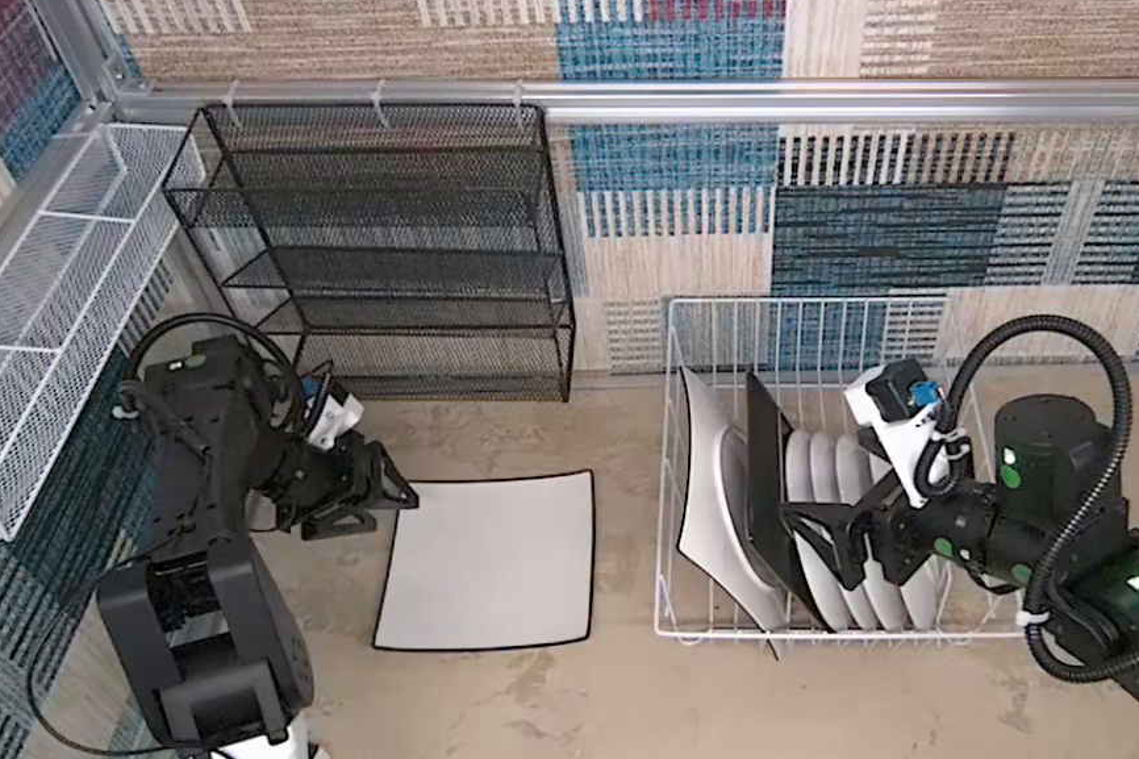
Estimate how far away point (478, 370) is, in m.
1.251
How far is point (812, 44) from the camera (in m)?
0.939
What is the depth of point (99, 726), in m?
0.926
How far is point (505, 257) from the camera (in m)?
1.131
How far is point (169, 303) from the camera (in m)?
1.073
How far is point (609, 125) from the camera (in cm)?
101.1
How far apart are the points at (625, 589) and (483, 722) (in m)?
0.197
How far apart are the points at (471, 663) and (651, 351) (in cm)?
45.8
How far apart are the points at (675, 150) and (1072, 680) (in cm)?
69.4
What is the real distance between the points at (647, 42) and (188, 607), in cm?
63.4
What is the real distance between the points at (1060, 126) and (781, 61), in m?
0.302
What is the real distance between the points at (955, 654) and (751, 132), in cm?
56.3
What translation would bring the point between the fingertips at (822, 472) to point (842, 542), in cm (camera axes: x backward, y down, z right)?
9.3, 4.6, 0.2
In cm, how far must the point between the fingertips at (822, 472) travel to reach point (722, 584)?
15.3
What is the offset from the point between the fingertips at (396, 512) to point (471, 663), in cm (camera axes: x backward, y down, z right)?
-0.3, 15.0, 7.3
